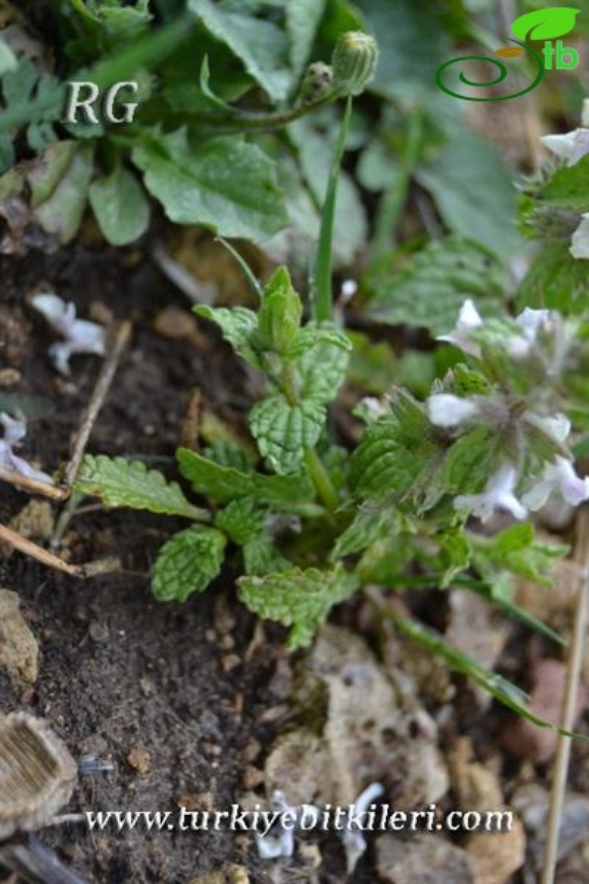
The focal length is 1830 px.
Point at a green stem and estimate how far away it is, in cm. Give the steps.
Position in the image: (327, 226)
Edge pixels: (318, 320), (348, 96)
Size in pixels = √((348 − 318)² + (320 − 96)²) = 226 px
Physical size ≈ 3.7 cm
Depth = focal length × physical size ÷ size in pixels = 1830 × 3.7 ÷ 226 = 30.0 cm
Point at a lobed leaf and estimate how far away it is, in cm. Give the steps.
Position in the image: (133, 486)
Edge pixels: (80, 469), (208, 513)
Size in pixels = √((208 − 80)² + (513 − 469)²) = 135 px
Physical size ≈ 2.2 cm
Depth = focal length × physical size ÷ size in pixels = 1830 × 2.2 ÷ 135 = 29.8 cm
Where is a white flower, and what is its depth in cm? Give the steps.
Position in the image: (354, 834)
Edge pixels: (348, 874), (373, 783)
Size in pixels = √((373 − 348)² + (874 − 783)²) = 94 px
Physical size ≈ 1.5 cm
Depth = focal length × physical size ÷ size in pixels = 1830 × 1.5 ÷ 94 = 29.2 cm
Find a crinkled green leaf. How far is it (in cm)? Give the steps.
Position in the image: (212, 183)
Edge pixels: (134, 148), (286, 217)
Size in pixels = √((286 − 134)² + (217 − 148)²) = 167 px
Physical size ≈ 2.9 cm
Depth = focal length × physical size ÷ size in pixels = 1830 × 2.9 ÷ 167 = 31.8 cm
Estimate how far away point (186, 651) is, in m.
0.298
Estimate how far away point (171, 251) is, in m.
0.342
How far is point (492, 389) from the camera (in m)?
0.263
